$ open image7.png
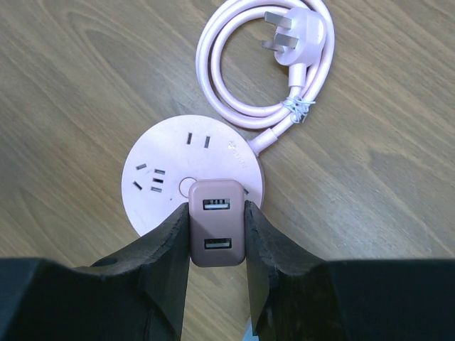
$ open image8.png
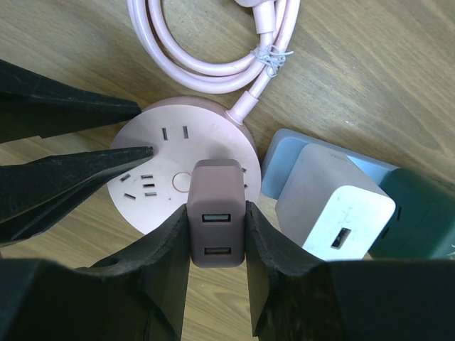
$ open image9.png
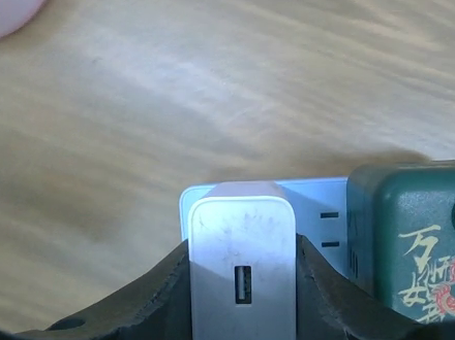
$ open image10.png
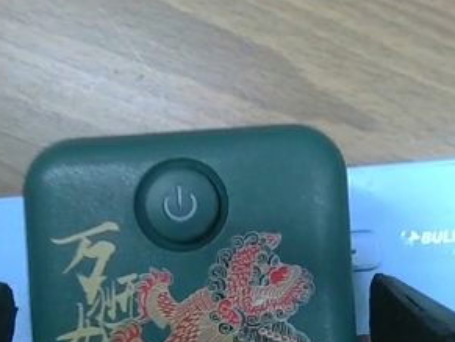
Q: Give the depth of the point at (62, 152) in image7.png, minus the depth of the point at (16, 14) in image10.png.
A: 45 millimeters
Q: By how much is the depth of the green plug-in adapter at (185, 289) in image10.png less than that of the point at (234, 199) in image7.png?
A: 25 millimeters
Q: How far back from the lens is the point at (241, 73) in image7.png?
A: 214 millimeters
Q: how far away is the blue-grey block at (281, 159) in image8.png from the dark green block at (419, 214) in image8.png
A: 82 millimeters
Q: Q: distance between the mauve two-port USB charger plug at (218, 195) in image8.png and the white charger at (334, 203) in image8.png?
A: 54 millimeters
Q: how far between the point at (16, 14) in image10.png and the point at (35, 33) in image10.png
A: 8 millimeters
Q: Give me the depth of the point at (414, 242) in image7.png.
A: 197 millimeters
